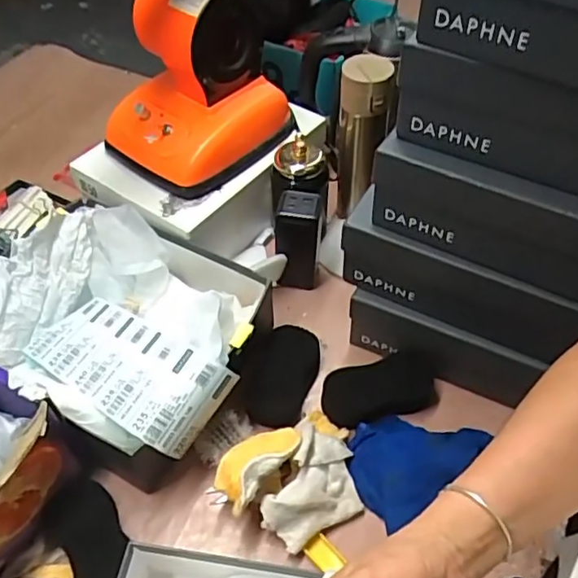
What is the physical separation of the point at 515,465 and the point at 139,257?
491 millimetres

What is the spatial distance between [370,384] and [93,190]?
1.456 feet

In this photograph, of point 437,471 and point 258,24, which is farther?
point 258,24

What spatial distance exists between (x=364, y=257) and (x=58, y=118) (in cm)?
71.8

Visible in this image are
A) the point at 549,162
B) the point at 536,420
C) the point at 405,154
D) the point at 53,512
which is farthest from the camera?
the point at 53,512

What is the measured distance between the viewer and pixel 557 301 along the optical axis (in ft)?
1.803

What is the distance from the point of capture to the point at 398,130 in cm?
55.0

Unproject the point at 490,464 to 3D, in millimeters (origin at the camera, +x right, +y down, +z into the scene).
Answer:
(134, 117, 393)

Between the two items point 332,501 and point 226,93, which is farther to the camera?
point 226,93

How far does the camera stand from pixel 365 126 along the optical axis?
2.518 ft

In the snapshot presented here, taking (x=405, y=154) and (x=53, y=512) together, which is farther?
(x=53, y=512)

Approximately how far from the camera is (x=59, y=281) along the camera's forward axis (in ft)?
2.341

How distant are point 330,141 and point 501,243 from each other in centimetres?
43.6

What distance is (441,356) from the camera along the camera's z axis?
2.225 ft

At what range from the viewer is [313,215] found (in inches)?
28.04

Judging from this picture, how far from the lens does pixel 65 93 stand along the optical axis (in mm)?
1097

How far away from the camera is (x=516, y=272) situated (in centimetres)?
55.4

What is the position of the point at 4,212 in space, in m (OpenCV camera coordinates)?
(-0.392, -0.105, 0.830)

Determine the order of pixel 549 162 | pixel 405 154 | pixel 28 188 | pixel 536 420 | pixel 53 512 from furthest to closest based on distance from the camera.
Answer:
pixel 28 188 > pixel 53 512 > pixel 405 154 > pixel 549 162 > pixel 536 420

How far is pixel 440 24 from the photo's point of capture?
46.4 centimetres

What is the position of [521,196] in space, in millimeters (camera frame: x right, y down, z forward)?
(200, -79, 511)

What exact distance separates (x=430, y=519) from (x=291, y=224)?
414 mm

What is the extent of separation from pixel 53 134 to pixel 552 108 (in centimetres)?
88.7
